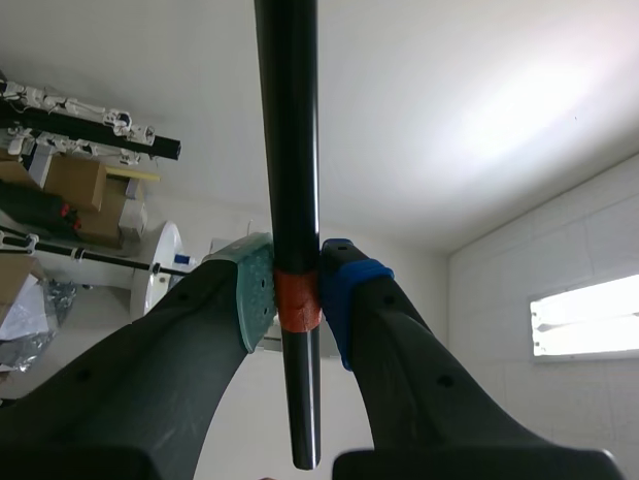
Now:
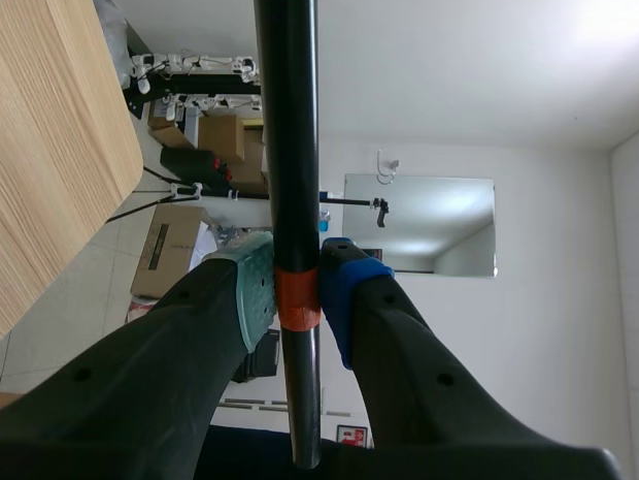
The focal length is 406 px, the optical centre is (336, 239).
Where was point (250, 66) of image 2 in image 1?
[126, 122]
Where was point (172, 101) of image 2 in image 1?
[21, 134]
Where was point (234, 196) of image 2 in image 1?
[78, 256]
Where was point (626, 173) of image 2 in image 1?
[459, 276]
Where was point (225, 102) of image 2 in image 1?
[88, 148]
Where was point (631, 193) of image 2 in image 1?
[462, 294]
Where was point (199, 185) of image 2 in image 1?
[35, 237]
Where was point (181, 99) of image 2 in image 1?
[33, 135]
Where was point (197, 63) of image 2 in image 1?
[62, 104]
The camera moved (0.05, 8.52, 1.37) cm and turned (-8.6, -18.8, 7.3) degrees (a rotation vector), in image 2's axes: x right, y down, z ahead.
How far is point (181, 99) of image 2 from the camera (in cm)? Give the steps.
In image 1: (33, 135)
Lens distortion: small
With the camera's turn undone = (33, 135) rotated by (8.6, 18.8, -7.3) degrees = (185, 118)
Parallax in y = 118 - 99 = 19 px
Pixels from centre = 118 - 239 = -121 px
Depth = (focal length * move down - pixels from centre * move ahead) / parallax = (406 * 8.52 - (-121) * 1.37) / 19 = (3459.12 - (-165.77)) / 19 = 3624.89 / 19 = 190.8 cm
